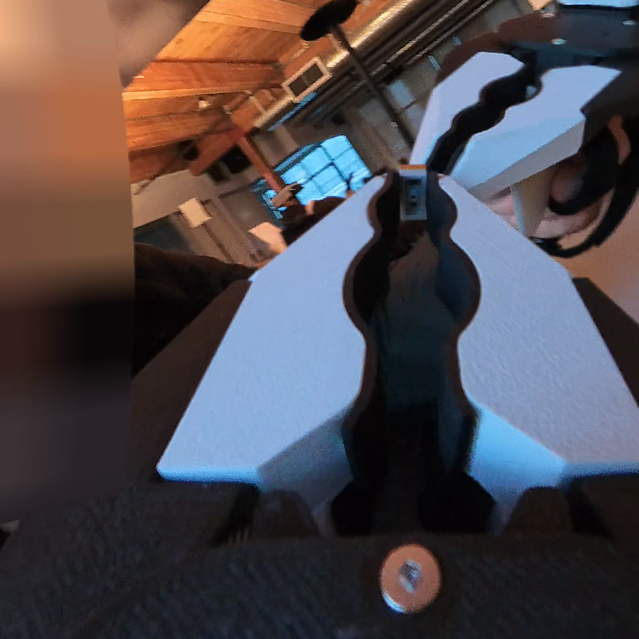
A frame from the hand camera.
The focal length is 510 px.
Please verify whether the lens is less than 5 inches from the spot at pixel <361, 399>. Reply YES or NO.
YES
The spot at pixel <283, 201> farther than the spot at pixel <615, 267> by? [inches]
167.7
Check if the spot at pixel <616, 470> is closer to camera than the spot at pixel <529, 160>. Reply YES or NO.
YES
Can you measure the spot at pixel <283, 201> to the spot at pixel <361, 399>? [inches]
188.6
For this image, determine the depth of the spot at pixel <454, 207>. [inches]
4.3
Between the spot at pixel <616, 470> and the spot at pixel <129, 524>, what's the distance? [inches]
2.3
